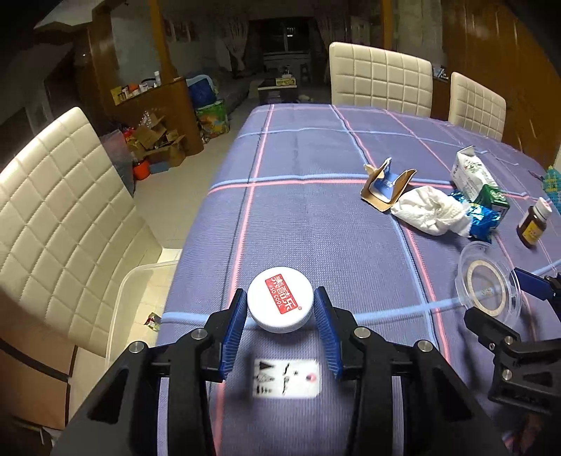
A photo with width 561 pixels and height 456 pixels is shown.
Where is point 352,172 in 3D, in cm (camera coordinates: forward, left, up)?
(25.8, -9.2, 8.5)

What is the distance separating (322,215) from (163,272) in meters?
0.332

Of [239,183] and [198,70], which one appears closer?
[239,183]

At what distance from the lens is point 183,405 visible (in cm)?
4.1

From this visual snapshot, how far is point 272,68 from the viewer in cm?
443.2

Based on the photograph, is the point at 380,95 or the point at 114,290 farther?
the point at 380,95

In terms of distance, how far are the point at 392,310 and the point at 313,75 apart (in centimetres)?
613.3

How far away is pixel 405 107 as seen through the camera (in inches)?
22.55

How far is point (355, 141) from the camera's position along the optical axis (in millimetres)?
325

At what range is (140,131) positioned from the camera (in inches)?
62.97

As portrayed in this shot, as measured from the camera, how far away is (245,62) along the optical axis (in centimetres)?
422.2

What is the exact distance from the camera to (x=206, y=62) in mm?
3434

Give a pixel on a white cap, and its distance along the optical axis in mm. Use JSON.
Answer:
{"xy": [279, 303], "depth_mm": 117}

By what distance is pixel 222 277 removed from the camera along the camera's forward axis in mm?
172

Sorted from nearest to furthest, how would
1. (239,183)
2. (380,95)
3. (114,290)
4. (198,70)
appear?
1. (239,183)
2. (114,290)
3. (380,95)
4. (198,70)

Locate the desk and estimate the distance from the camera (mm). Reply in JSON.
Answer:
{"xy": [302, 218], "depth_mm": 209}

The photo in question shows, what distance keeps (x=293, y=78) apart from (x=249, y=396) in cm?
361.6

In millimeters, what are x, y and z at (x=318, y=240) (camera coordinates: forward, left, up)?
(190, -34, -2)

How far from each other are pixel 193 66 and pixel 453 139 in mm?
4587
